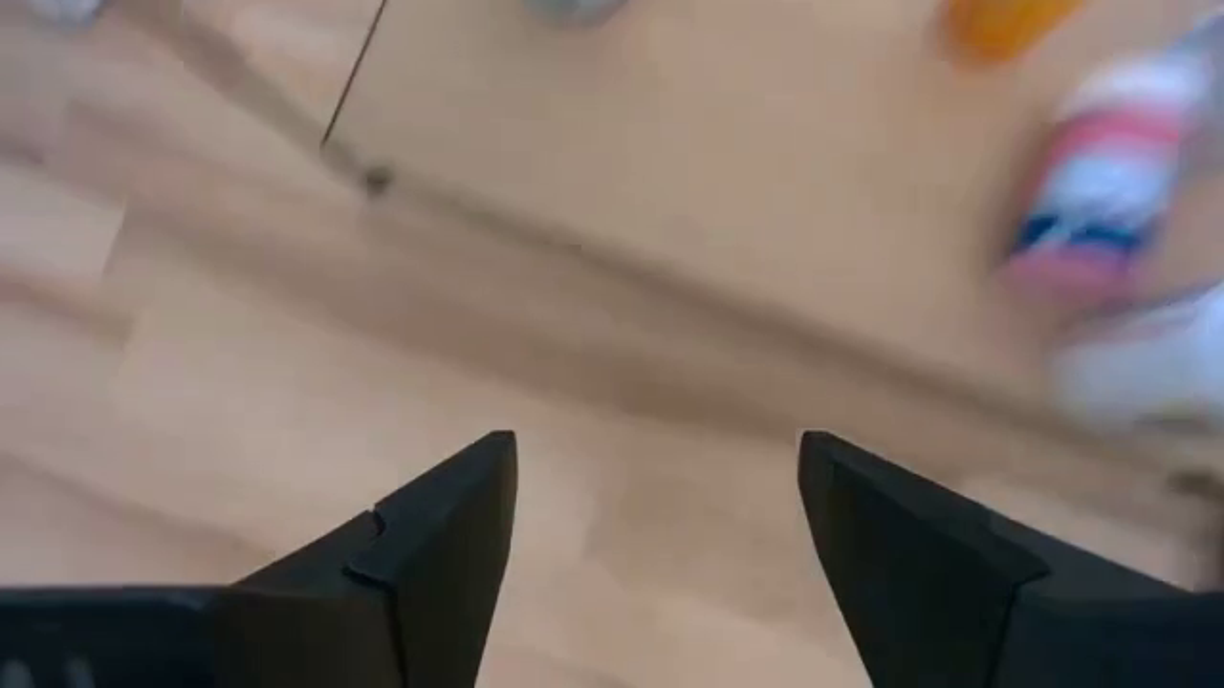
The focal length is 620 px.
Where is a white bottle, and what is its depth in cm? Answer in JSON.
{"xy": [1140, 360], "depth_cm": 20.2}
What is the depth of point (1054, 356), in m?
0.237
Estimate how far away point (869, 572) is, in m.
0.084
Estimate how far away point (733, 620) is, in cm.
27.6
